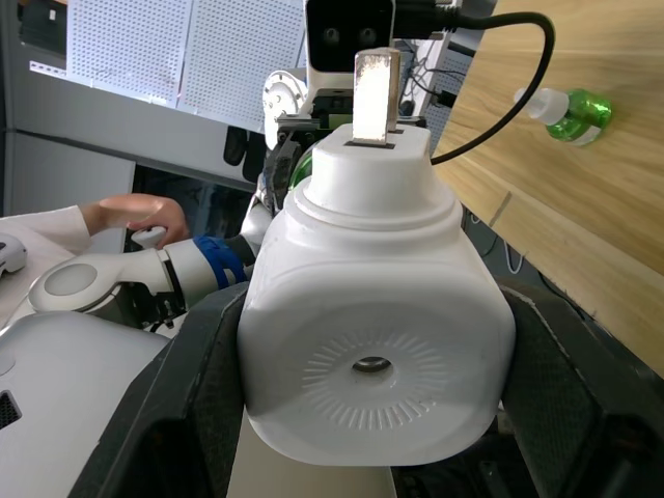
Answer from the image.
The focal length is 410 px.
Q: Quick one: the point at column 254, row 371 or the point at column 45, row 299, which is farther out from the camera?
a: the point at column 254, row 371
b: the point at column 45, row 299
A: b: the point at column 45, row 299
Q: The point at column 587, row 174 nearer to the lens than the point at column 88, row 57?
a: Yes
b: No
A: a: Yes
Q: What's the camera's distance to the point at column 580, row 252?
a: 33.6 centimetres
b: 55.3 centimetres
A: a: 33.6 centimetres
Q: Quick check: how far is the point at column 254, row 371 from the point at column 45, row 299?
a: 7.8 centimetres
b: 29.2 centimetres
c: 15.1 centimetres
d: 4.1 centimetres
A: b: 29.2 centimetres
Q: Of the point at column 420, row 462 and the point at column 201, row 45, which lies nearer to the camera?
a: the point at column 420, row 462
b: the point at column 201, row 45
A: a: the point at column 420, row 462
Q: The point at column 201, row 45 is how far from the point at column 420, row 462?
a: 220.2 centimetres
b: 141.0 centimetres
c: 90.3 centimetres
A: b: 141.0 centimetres
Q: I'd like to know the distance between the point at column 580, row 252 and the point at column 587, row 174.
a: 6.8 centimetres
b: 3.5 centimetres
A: a: 6.8 centimetres
